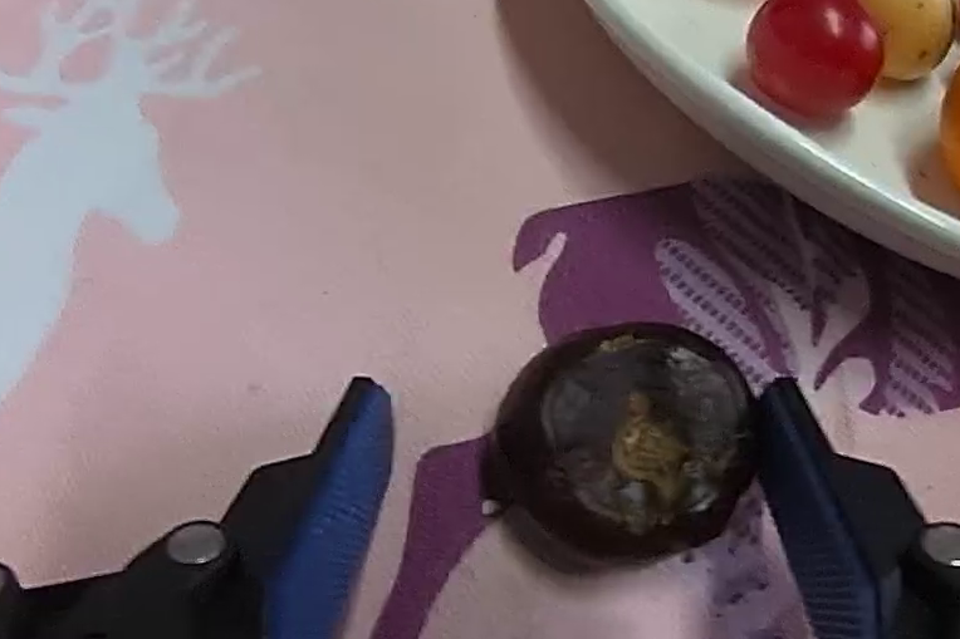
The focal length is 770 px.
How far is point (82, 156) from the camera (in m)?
0.150
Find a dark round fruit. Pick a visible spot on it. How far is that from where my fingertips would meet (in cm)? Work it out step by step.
Where the fingertips would meet: at (568, 405), depth: about 13.1 cm
Dark round fruit: at (620, 440), depth: about 10.8 cm
Ahead = object depth - fingertip depth = 10.8 - 13.1 = -2.3 cm
Right of the fingertips: about 0.7 cm
Down from the fingertips: about -0.1 cm
Total distance = sqrt(ahead^2 + right^2 + down^2) = sqrt((-2.3)^2 + 0.7^2 + (-0.1)^2) = 2.4 cm
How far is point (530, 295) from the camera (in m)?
0.146
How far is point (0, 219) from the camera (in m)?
0.135
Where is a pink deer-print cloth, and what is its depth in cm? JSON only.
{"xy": [187, 88], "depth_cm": 16.8}
